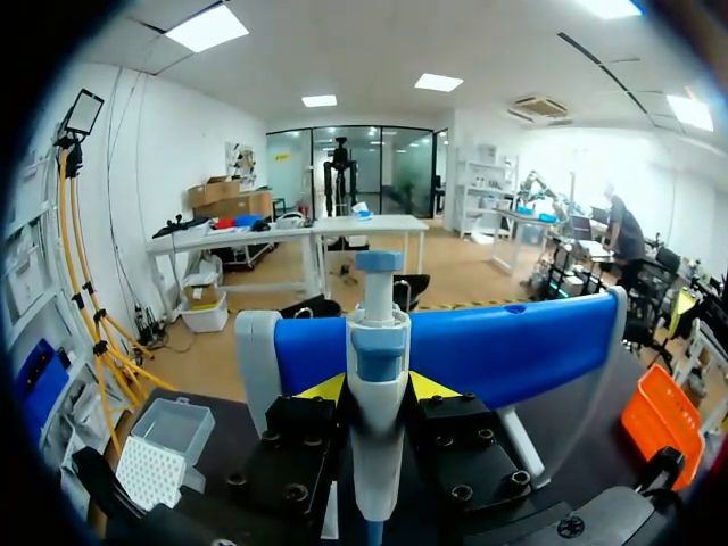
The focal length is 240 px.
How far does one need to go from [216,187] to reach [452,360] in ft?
10.771

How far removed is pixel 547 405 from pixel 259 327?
0.475 metres

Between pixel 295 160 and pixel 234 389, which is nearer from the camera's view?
pixel 234 389

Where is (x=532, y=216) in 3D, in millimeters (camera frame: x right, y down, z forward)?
(2076, -899, 2613)

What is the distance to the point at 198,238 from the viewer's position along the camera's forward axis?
1.471 meters

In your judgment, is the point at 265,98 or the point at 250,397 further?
the point at 265,98

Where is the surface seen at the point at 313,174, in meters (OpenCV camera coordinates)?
(-1.461, -2.591, 5.136)

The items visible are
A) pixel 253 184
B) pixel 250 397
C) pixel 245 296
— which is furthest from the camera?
pixel 253 184

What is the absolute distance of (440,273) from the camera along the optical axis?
2.777 m

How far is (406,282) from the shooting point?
3.628 ft

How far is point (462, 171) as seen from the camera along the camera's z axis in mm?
3927

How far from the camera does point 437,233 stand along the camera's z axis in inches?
173.71

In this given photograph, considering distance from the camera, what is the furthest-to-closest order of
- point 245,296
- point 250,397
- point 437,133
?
point 437,133 → point 245,296 → point 250,397

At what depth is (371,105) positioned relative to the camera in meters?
3.897

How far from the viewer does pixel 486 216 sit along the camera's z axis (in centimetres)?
408.1

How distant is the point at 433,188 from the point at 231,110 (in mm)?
4730

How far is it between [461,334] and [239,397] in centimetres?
147.1

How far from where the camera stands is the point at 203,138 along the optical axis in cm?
224.0

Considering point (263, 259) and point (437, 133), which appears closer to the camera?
point (263, 259)

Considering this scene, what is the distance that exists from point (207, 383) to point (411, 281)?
141.8 cm

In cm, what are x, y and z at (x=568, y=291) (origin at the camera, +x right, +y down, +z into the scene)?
(193.9, 7.1, 186.7)

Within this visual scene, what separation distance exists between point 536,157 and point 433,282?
4104mm

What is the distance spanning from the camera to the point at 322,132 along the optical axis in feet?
15.553
